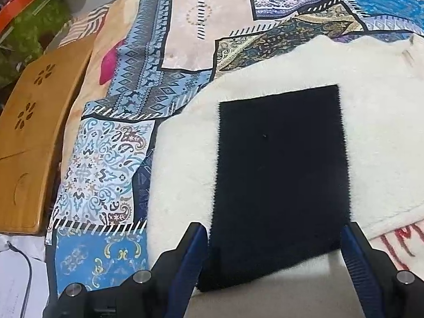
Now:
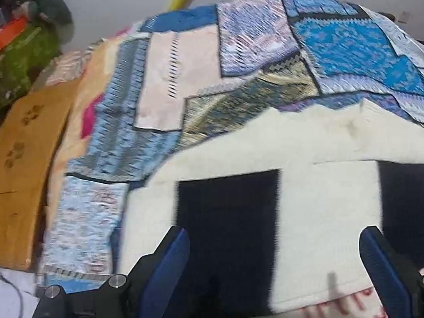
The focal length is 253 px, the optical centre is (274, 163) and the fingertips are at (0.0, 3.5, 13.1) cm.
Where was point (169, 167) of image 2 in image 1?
[208, 92]
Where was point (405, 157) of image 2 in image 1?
out of view
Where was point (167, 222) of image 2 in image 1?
[207, 148]
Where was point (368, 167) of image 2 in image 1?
out of view
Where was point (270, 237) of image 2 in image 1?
[336, 154]
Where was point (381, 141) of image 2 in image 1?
out of view
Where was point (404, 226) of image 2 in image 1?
out of view
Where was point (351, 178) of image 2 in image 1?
[413, 94]
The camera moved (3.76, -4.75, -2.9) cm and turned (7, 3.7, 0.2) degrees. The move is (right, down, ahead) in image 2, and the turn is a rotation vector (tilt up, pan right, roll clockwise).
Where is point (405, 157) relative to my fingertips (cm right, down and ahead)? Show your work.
In image 1: out of view, so can't triangulate
Depth ≈ 26.6 cm
Right of the camera ≈ 15.2 cm
Down from the camera ≈ -0.7 cm
Offset = (right, down, depth) - fingertips = (15.2, -0.7, 26.6) - (0.0, 3.5, 13.1) = (15.2, -4.2, 13.5) cm
If I closed now, would that point be between the fingertips? no
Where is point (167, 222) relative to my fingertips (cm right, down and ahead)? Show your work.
In image 1: (207, 148)
Lens distortion: too large to triangulate
Depth ≈ 22.3 cm
Right of the camera ≈ -10.2 cm
Down from the camera ≈ 5.7 cm
Offset = (right, down, depth) - fingertips = (-10.2, 5.7, 22.3) - (0.0, 3.5, 13.1) = (-10.2, 2.2, 9.2) cm
If I closed now, would that point be between the fingertips? no
